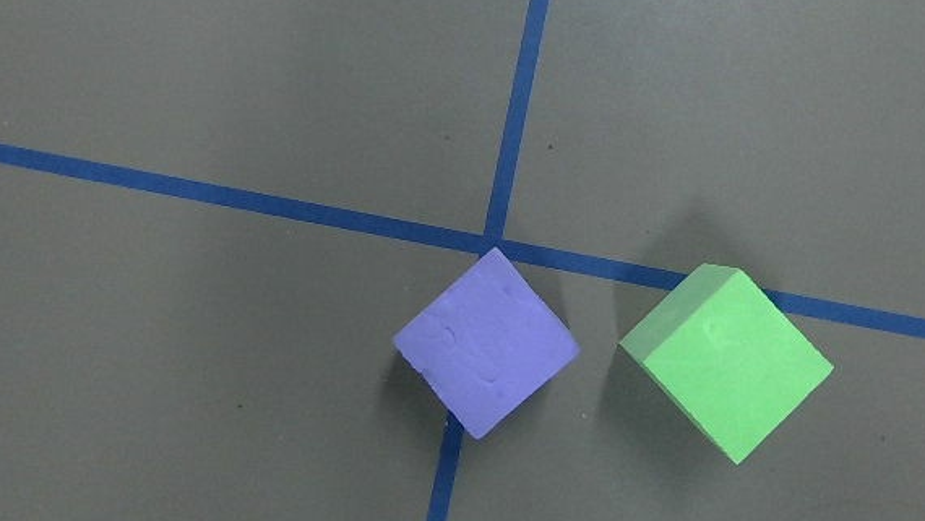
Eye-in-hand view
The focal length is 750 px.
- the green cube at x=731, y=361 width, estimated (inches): 3
